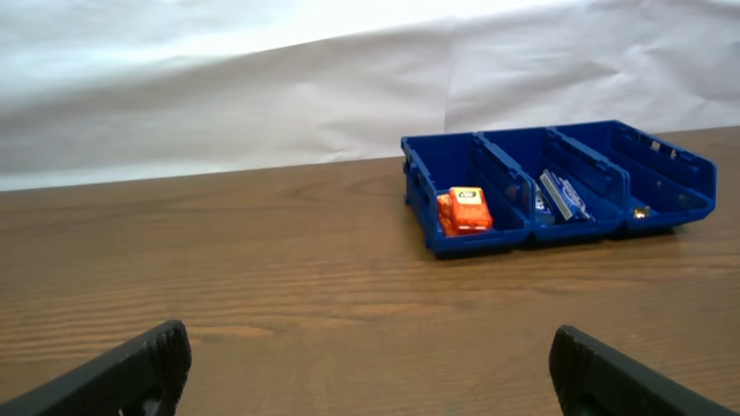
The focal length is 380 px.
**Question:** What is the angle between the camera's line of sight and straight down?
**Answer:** 59 deg

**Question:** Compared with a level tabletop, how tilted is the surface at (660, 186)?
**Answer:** 88 deg

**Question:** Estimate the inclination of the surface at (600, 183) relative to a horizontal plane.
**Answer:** 90 deg

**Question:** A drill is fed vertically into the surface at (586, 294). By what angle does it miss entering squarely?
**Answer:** 0 deg

